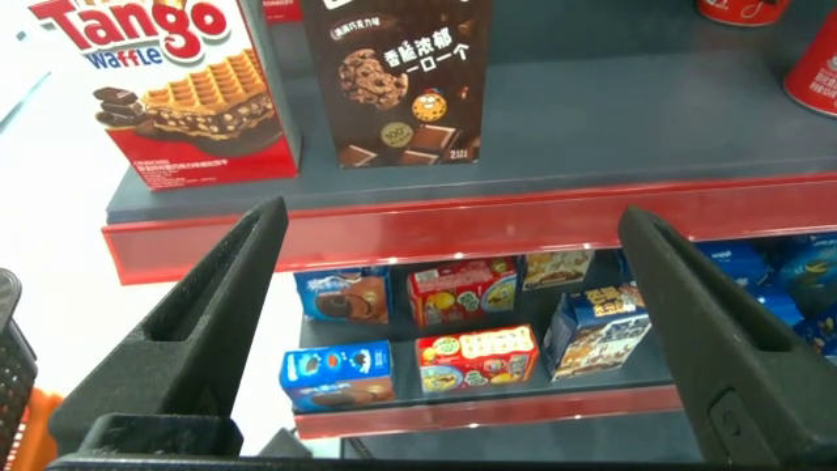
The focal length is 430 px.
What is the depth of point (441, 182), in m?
0.240
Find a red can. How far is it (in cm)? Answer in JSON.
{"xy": [736, 18], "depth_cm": 32.0}
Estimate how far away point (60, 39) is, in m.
0.179
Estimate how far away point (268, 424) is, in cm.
95.9
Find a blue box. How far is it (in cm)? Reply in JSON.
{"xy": [335, 377], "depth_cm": 47.0}
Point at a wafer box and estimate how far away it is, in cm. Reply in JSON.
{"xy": [187, 109], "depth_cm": 21.0}
